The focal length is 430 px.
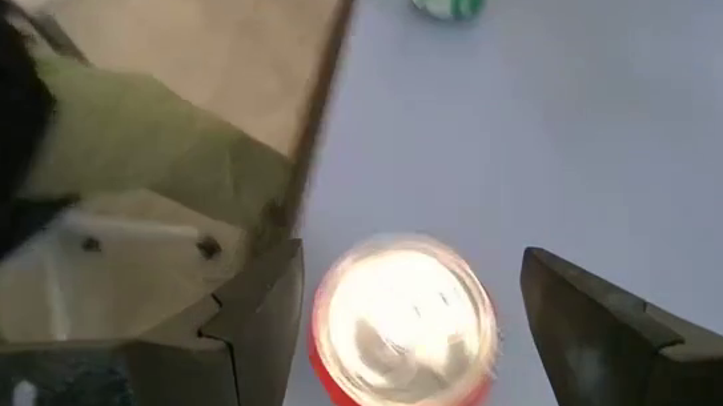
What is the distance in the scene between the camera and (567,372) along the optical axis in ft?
0.274

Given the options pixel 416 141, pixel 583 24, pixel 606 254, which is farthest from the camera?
pixel 583 24

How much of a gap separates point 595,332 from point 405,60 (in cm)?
31.3

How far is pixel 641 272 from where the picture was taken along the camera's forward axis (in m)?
0.257

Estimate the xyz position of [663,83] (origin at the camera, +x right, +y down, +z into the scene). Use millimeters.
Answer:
(232, -92, 317)

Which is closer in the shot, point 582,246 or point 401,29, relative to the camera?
point 582,246

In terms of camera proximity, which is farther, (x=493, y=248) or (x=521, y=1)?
(x=521, y=1)

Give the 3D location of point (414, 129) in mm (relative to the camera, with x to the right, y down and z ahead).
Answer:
(40, -55, 323)

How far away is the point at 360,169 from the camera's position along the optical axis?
31.3 cm

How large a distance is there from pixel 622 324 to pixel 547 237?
221mm

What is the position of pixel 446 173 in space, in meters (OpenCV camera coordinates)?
(0.061, -0.021, 0.304)

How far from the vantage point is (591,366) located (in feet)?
0.249

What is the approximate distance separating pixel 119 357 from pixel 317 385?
228 mm

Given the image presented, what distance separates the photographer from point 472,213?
0.946 ft

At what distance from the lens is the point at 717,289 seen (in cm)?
24.7

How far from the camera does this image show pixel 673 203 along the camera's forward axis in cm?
27.5

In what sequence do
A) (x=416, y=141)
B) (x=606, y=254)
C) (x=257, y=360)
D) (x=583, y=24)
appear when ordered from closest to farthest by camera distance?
(x=257, y=360) → (x=606, y=254) → (x=416, y=141) → (x=583, y=24)

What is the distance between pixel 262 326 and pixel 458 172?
0.248 meters

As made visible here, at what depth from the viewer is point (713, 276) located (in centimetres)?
25.1

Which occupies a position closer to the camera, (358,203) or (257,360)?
(257,360)

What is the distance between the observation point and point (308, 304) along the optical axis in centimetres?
27.4

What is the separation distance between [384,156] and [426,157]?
31 millimetres

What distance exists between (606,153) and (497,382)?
17.6 cm
